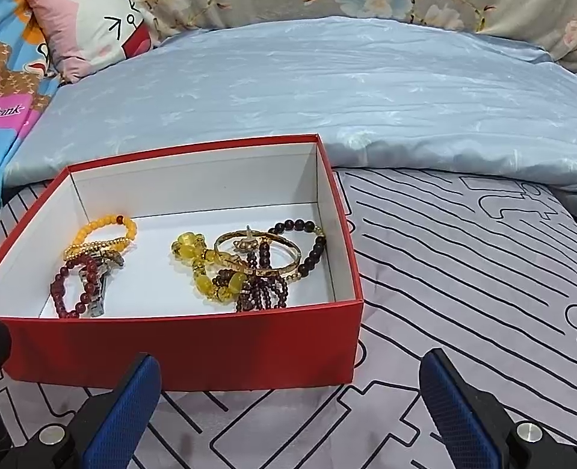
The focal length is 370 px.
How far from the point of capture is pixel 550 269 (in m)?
0.24

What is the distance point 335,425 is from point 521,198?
0.30 m

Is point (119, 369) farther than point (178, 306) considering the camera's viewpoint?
No

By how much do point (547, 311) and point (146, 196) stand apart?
1.098 feet

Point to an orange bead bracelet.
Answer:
(106, 228)

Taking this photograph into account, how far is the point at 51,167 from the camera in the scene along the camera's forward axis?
38.1 cm

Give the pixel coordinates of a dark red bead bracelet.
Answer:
(73, 288)

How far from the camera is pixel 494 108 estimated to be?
45.9 cm

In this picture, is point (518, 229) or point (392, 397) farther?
point (518, 229)

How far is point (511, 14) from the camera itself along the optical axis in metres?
0.81

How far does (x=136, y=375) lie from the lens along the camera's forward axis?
3.71 inches

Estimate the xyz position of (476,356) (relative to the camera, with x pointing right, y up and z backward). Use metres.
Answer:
(0.111, -0.071, -0.192)

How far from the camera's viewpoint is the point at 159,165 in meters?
0.30

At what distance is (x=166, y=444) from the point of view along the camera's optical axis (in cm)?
16.1

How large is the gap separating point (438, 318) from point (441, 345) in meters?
0.02

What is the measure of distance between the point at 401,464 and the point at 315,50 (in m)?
0.77

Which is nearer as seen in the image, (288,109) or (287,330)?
(287,330)

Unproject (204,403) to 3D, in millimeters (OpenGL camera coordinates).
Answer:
(-45, -90, -182)

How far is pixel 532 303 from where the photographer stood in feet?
0.71

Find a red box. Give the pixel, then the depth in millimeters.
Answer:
[181,348], 160 millimeters
